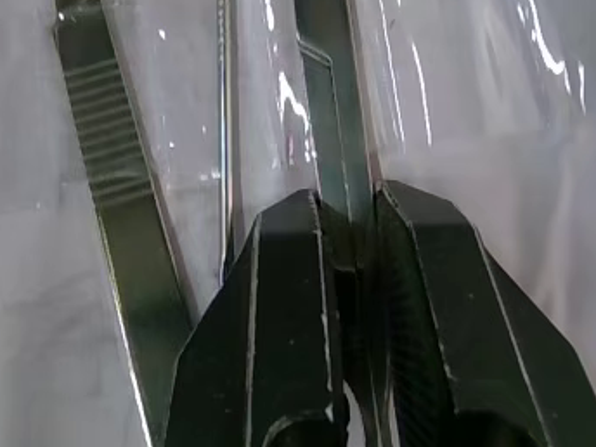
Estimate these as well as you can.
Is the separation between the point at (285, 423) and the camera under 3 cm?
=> no
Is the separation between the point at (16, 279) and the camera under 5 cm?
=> no
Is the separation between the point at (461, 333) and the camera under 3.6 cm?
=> no
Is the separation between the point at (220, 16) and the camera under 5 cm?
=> no
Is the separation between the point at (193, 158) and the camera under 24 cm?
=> yes
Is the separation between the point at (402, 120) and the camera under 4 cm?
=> no
